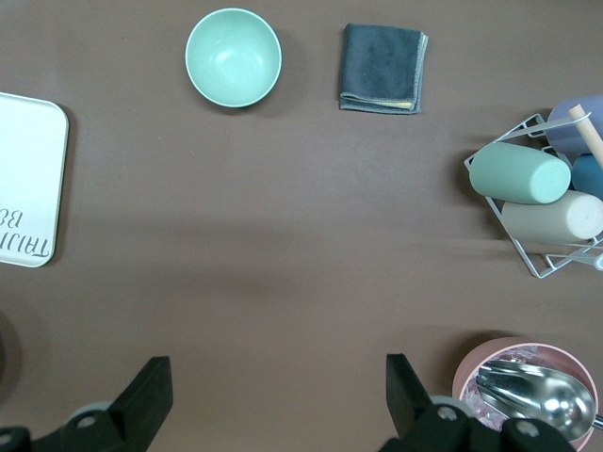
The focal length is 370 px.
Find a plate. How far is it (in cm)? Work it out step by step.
Pixel: (34, 124)
Edge pixels: (34, 99), (34, 266)
Span in pixels = 266 - 99 = 167 px
Actual span: about 26.7 cm
Distance = focal length * actual span / span in pixels = 370 * 26.7 / 167 = 59.2 cm
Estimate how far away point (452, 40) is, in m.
0.55
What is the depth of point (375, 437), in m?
0.61
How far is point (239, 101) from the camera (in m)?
0.54
